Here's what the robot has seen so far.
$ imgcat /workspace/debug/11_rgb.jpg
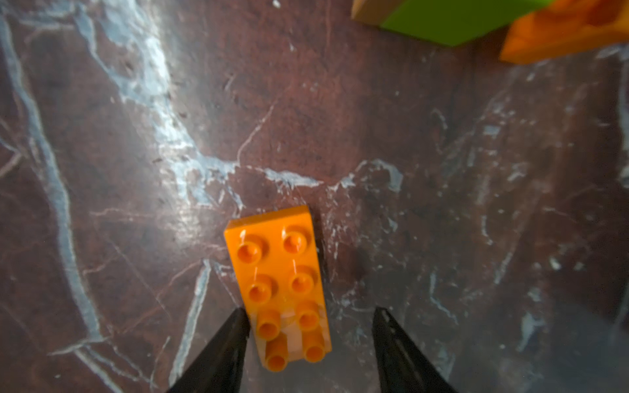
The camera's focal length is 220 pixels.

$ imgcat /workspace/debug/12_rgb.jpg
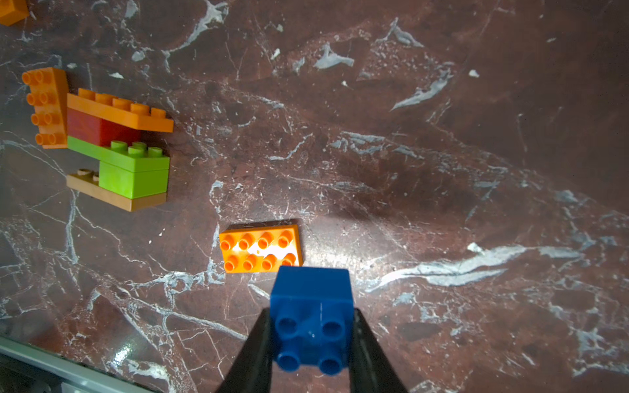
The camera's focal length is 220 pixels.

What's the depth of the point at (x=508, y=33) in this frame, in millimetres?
123 mm
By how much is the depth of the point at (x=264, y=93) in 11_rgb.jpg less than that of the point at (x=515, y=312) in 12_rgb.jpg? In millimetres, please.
69 mm
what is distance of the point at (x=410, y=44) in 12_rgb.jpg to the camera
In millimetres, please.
135 mm
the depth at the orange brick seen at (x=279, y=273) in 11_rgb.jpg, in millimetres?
83 mm
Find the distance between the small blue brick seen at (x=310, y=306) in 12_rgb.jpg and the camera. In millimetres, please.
83 mm
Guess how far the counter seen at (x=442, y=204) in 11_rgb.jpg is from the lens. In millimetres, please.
96 mm
